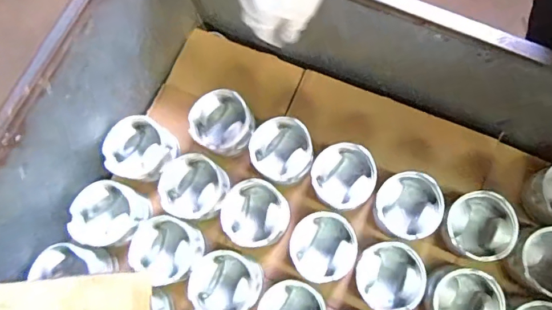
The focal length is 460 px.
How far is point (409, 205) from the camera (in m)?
0.632
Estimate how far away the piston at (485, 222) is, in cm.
65.5
